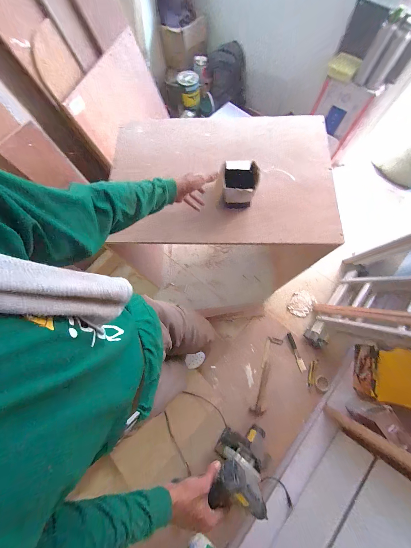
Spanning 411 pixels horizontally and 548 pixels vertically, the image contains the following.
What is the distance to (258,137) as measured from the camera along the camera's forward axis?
0.888m

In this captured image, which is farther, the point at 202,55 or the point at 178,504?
the point at 202,55

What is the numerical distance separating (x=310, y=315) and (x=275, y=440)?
2.569ft

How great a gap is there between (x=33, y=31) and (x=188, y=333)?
4.677 ft

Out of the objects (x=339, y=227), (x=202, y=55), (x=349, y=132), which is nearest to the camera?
(x=339, y=227)

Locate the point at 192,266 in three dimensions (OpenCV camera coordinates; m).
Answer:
(-0.098, -0.055, 1.621)

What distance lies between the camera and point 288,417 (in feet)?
4.129

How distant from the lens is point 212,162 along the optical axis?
0.941 metres

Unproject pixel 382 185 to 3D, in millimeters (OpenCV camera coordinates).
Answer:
(1445, -724, 1707)

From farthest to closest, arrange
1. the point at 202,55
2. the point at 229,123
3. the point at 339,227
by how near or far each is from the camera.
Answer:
the point at 202,55 > the point at 229,123 > the point at 339,227

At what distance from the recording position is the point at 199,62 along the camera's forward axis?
173.2 centimetres

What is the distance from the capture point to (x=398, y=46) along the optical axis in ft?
3.556

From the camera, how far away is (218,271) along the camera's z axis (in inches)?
62.65

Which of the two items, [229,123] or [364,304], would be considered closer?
[229,123]

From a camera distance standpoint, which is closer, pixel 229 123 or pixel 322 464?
pixel 229 123

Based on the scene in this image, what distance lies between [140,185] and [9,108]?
108.4 centimetres

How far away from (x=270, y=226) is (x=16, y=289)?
0.723 metres

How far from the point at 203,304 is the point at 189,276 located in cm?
25.1

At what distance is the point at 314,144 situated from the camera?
85.4cm

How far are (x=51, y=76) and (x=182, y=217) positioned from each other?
1022 millimetres

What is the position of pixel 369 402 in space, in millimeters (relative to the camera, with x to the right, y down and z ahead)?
(880, 689, 1125)

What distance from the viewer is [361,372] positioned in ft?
3.846

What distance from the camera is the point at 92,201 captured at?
0.394 meters
